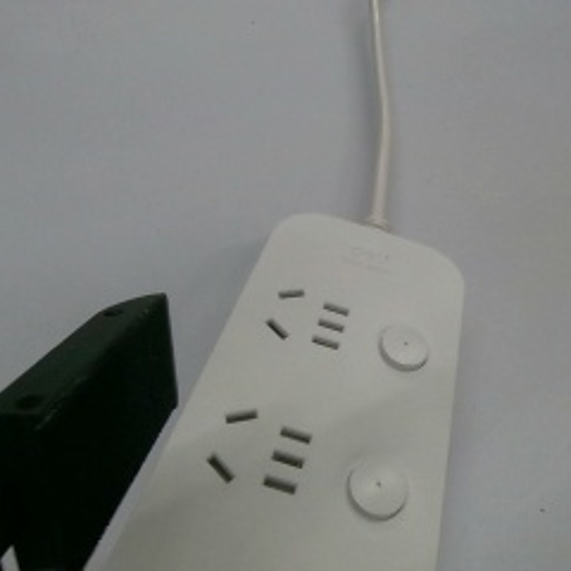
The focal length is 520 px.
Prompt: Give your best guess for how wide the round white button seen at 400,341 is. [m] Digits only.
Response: 0.014

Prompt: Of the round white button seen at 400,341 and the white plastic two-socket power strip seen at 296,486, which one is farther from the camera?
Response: round white button

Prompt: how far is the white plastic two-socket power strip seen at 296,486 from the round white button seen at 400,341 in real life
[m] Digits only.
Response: 0.052

